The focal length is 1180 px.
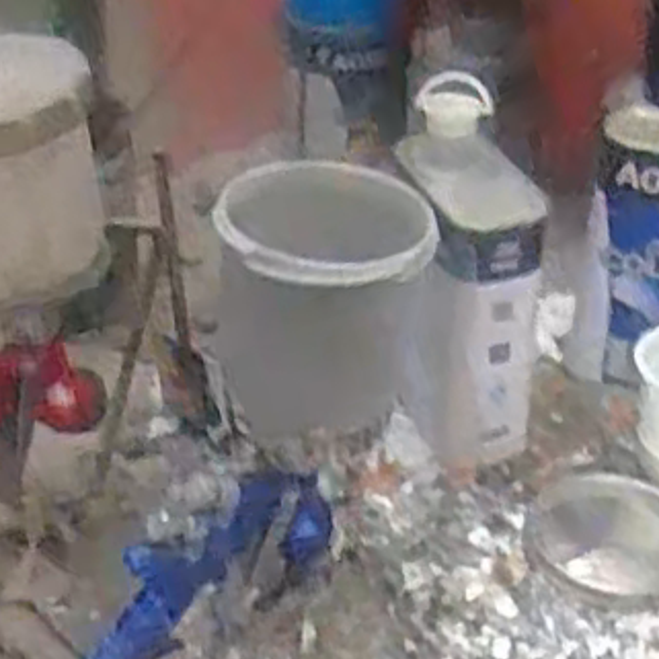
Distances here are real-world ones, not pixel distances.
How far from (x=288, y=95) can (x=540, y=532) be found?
510 millimetres

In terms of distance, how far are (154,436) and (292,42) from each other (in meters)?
0.392

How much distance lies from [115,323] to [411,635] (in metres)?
0.272

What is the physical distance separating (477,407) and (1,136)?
0.336 metres

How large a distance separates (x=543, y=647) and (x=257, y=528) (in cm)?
16.8

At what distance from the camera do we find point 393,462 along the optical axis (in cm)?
75.4

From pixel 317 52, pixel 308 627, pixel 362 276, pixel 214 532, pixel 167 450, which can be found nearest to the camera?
pixel 362 276

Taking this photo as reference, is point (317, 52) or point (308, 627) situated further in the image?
point (317, 52)

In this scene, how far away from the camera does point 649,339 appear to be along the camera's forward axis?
714 millimetres

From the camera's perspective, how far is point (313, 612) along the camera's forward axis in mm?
652

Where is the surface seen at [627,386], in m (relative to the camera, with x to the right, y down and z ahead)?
(0.203, 0.039, 0.807)

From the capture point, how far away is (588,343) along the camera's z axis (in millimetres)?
813

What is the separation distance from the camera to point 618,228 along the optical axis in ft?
2.481

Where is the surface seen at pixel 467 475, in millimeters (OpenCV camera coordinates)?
(85, 90, 738)

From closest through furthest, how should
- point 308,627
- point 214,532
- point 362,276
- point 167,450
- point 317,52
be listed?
point 362,276
point 214,532
point 308,627
point 167,450
point 317,52

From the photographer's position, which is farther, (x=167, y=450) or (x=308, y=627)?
(x=167, y=450)

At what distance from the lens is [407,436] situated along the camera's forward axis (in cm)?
76.7

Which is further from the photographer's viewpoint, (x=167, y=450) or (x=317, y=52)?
(x=317, y=52)

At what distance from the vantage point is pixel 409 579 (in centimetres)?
66.5

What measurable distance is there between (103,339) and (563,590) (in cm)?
32.5

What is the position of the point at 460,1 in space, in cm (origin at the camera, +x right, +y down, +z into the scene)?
(11.1, -27.8, 99.0)

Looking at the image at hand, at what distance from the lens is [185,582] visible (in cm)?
59.3

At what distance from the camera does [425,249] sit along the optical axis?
521 mm
